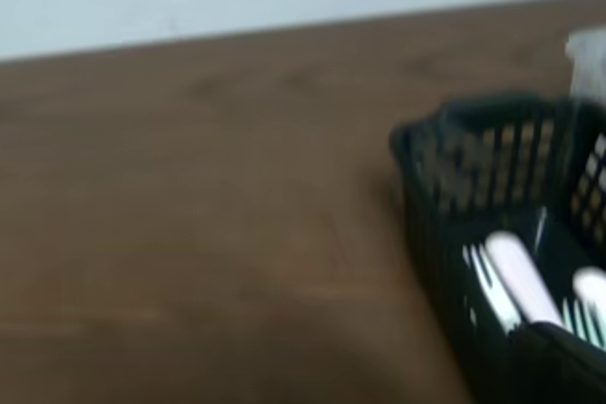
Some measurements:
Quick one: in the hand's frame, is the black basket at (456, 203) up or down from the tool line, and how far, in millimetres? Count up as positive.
-135
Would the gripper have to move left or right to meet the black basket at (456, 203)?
right
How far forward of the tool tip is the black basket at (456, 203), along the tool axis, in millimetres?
260
